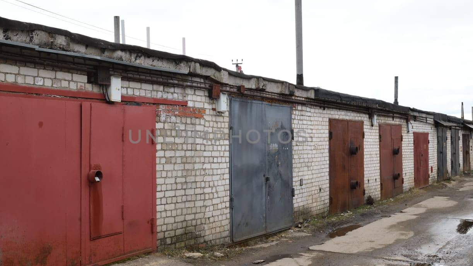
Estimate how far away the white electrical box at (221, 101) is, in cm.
853.9
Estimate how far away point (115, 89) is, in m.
6.613
